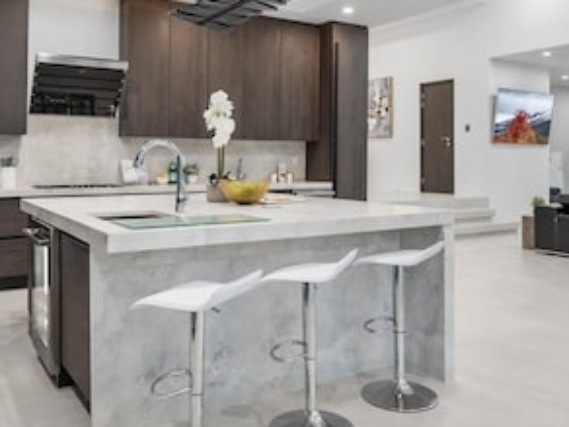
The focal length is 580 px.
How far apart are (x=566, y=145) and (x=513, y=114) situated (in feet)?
14.6

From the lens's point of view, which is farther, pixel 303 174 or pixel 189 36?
pixel 303 174

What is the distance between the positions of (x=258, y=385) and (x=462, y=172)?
802 centimetres

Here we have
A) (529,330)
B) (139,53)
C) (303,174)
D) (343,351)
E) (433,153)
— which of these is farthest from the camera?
(433,153)

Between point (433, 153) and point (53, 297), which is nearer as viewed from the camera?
point (53, 297)

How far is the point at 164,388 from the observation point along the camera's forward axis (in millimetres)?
2722

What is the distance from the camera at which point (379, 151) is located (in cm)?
1217

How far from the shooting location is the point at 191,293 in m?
2.23

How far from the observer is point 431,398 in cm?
299

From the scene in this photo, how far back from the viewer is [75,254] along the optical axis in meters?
2.80

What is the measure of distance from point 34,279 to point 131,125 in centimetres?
263

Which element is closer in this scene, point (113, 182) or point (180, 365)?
point (180, 365)

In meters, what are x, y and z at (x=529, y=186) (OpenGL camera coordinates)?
(4.26, 0.51, -10.32)

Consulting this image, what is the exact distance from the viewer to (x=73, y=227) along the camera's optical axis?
267 centimetres

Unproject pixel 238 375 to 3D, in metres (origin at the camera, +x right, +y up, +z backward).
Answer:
(-0.23, -0.79, -2.95)

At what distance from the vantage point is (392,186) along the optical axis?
11822mm

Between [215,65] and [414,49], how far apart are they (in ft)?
19.6

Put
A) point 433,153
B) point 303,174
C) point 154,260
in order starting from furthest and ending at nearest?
1. point 433,153
2. point 303,174
3. point 154,260

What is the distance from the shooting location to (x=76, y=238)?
275 centimetres

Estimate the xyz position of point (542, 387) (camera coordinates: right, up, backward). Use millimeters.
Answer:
(1361, -906, -3224)

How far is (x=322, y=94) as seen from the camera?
279 inches

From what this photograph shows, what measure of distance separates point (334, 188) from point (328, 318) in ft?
12.9

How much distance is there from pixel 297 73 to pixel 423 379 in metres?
4.47
